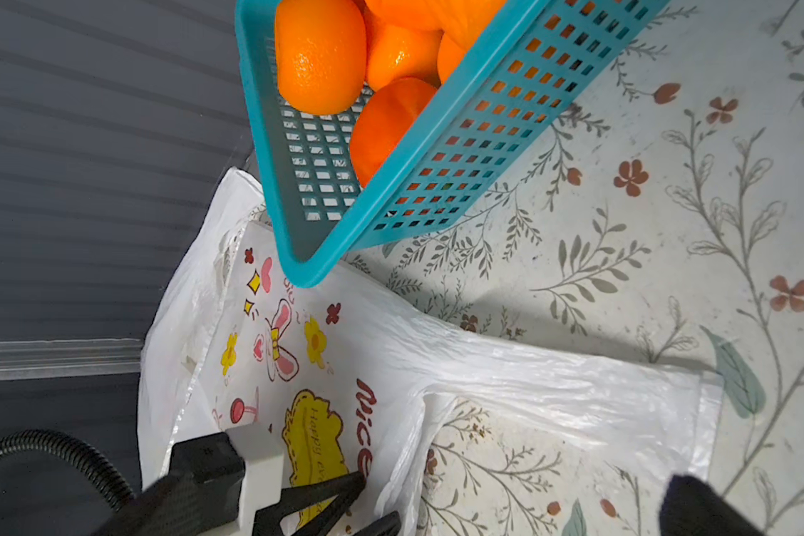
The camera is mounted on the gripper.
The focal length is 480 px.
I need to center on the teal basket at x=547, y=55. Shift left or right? right
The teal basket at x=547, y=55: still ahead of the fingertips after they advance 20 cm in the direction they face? No.
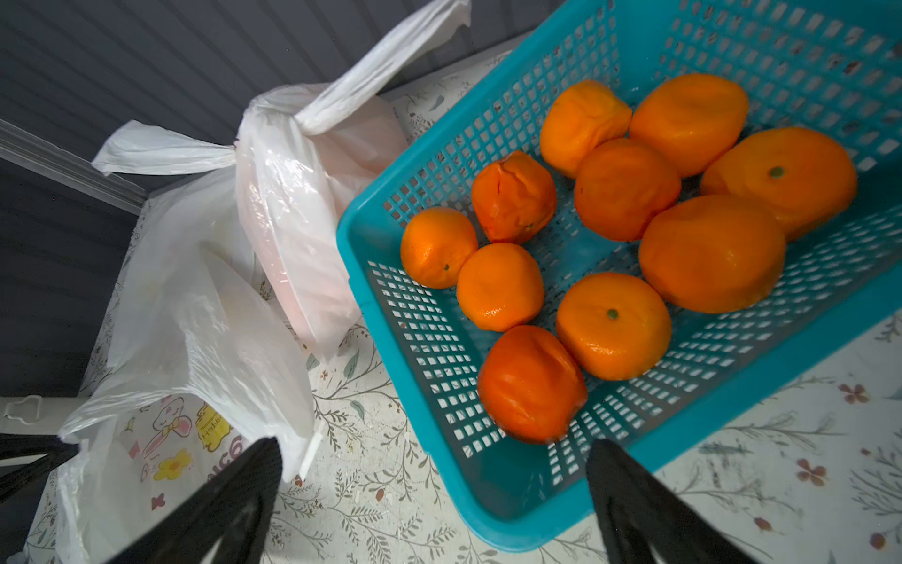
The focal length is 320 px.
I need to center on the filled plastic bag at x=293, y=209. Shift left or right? left
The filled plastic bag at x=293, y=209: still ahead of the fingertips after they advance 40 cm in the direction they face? No.
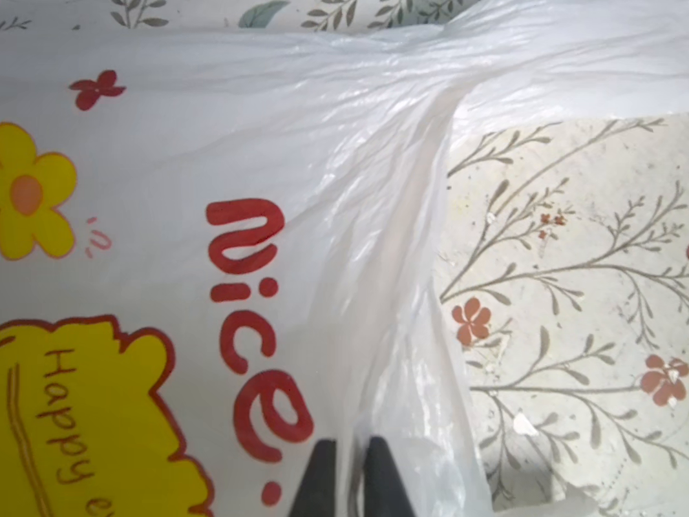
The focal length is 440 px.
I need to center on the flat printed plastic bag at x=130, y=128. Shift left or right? left
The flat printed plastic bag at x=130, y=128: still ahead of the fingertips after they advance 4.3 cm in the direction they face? Yes.
